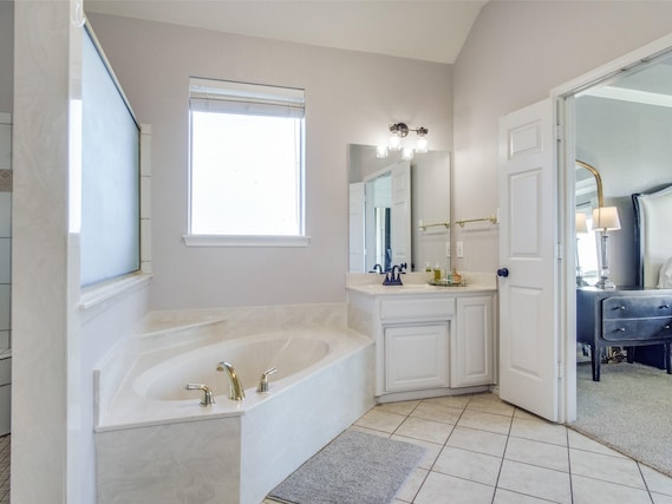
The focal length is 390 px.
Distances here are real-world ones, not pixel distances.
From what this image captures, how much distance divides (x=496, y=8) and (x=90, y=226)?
304 cm

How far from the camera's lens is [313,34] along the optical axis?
9.67 ft

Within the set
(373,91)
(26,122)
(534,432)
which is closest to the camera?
(26,122)

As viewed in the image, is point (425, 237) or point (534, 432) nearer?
point (534, 432)

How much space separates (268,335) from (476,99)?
2.44m

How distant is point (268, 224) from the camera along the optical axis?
2.98 m

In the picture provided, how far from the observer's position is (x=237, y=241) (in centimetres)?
287

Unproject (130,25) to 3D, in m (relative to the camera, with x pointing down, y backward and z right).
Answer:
(-1.57, -2.66, -1.42)

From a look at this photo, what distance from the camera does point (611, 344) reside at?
3123 mm

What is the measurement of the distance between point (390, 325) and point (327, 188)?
117cm

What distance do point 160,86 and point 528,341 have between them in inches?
120

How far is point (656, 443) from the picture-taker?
211 centimetres

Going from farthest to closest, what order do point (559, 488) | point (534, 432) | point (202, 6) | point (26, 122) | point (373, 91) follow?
point (373, 91) > point (202, 6) > point (534, 432) > point (559, 488) > point (26, 122)

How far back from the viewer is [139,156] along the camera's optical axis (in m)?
2.65

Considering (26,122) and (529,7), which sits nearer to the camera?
(26,122)

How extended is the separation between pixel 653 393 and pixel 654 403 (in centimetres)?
22

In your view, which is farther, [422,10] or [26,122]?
[422,10]

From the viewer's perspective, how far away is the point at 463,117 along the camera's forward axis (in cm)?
325

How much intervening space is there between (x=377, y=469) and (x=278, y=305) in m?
1.44

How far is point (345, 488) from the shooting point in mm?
1690

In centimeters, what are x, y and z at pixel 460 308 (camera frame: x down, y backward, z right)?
(40, -278, 88)

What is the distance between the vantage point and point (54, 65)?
1119 mm

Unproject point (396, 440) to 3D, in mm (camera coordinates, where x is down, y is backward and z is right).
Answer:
(1030, -2116, 328)
